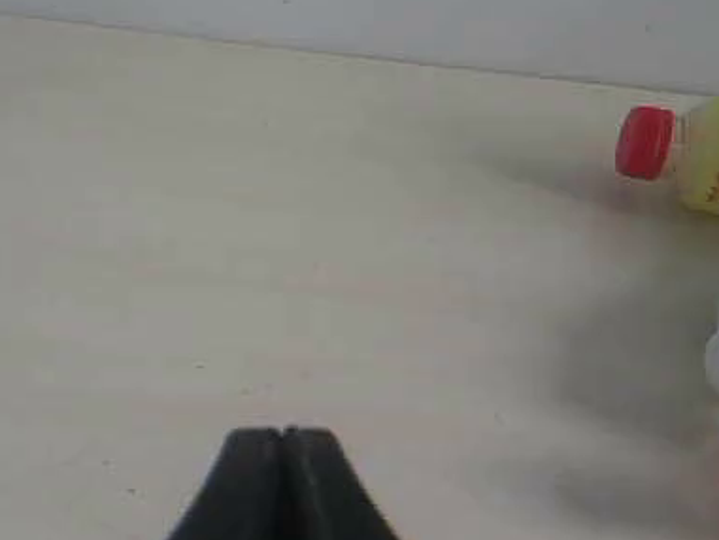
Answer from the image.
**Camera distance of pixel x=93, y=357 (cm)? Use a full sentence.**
Seen from the camera, pixel x=93, y=357 lies at a depth of 38 cm.

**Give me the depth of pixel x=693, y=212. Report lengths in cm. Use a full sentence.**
Measured from the camera, pixel x=693, y=212 is 55 cm away.

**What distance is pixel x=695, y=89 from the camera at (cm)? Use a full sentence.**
The camera's distance to pixel x=695, y=89 comes out to 69 cm.

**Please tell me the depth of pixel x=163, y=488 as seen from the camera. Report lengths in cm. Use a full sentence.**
From the viewpoint of this photo, pixel x=163, y=488 is 33 cm away.

